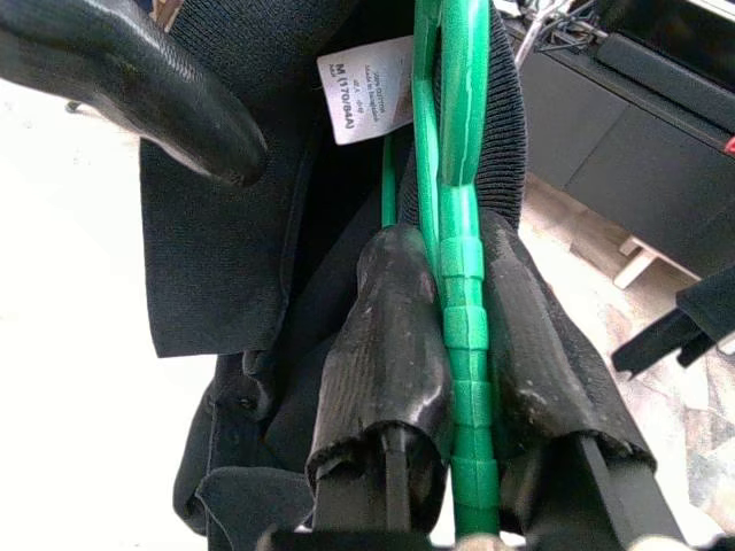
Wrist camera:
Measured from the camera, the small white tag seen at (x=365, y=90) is 12 centimeters away.
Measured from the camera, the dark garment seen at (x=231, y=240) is 16 centimeters away.
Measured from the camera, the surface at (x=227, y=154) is 10 centimeters away.
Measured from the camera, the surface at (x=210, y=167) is 11 centimeters away.
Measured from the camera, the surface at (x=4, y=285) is 86 centimeters away.
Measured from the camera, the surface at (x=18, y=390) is 76 centimeters away.
